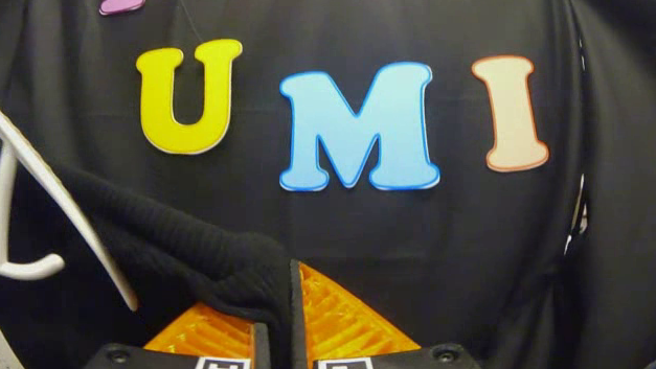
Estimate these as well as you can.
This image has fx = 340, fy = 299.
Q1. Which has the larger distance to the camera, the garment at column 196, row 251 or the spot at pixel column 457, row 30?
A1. spot at pixel column 457, row 30

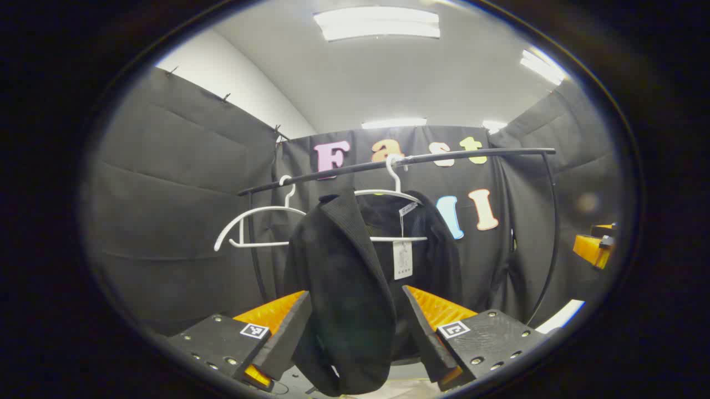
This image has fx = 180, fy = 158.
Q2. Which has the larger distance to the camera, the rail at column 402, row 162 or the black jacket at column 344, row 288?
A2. rail

